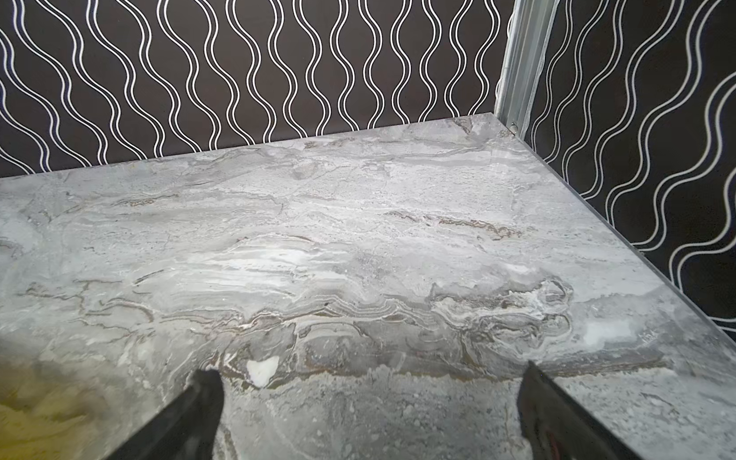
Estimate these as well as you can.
In this photo, of pixel (x=37, y=236) and pixel (x=257, y=120), the more distant one is pixel (x=257, y=120).
As far as I can tell, pixel (x=649, y=20) is 26 cm from the camera.
Along the depth axis, pixel (x=511, y=168) lies beyond pixel (x=543, y=276) by 10 cm.
Pixel (x=177, y=62) and pixel (x=658, y=57) sit about 53 cm from each other.
Checking pixel (x=177, y=62) against pixel (x=658, y=57), the one with less depth is pixel (x=658, y=57).
The segment joining pixel (x=37, y=236) and pixel (x=649, y=20) has a length of 63 cm.
